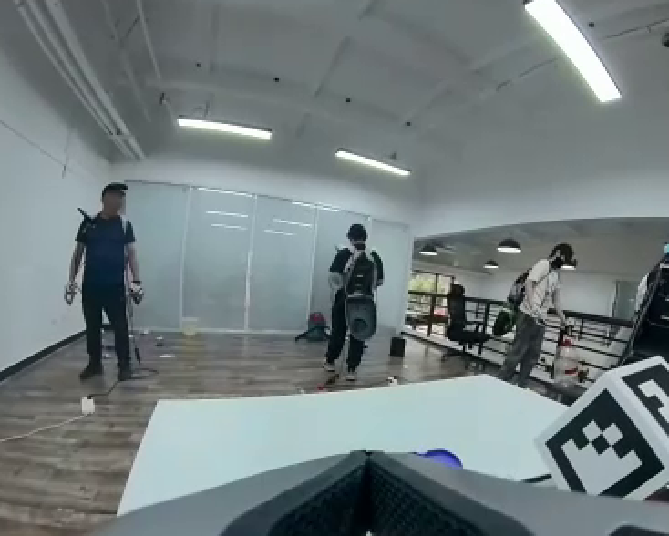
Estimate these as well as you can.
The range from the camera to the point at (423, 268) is 535.9 centimeters.
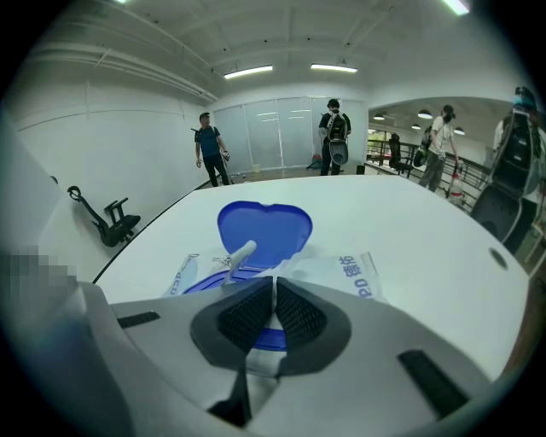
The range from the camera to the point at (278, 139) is 391.4 centimeters.
